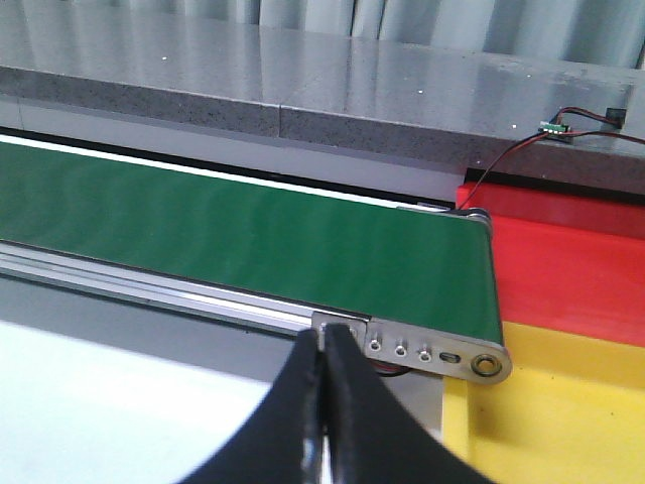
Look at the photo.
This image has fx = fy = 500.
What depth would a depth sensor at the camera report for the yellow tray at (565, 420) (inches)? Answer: Approximately 12.6in
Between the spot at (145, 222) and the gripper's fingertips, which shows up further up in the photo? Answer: The spot at (145, 222)
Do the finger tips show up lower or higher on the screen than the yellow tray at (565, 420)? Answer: Higher
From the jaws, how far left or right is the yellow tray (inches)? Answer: Right: 6.1in
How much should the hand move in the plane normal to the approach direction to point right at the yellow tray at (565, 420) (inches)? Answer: Right: 6.1in / down: 6.1in
